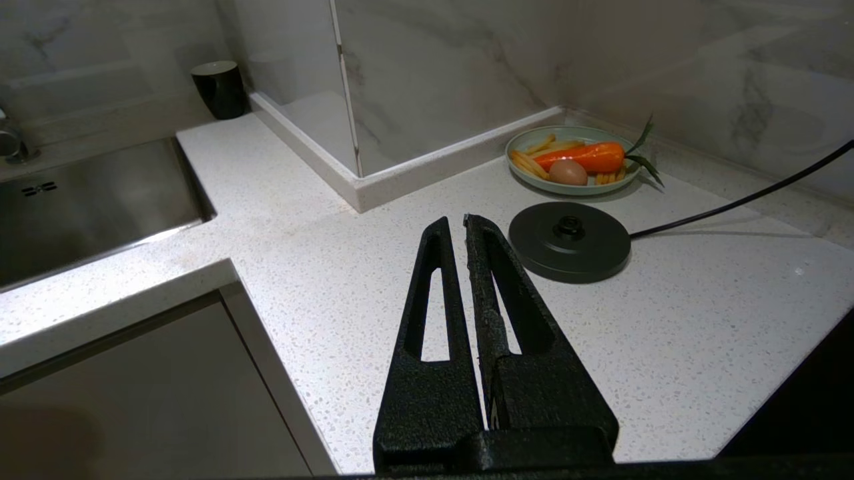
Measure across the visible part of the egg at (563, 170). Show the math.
True size ≈ 4.8 cm
Edges: (550, 169), (586, 174)
Apparent size = √((586 − 550)² + (174 − 169)²) = 36 px
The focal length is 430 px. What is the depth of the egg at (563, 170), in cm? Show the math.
Distance from the camera = focal length × true size / apparent size = 430 × 4.8 / 36 = 57.3 cm
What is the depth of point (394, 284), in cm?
47.5
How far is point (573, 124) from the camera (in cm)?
73.1
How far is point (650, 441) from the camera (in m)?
0.327
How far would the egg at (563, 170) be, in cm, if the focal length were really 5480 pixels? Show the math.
Distance from the camera = focal length × true size / apparent size = 5480 × 4.8 / 36 = 730.7 cm
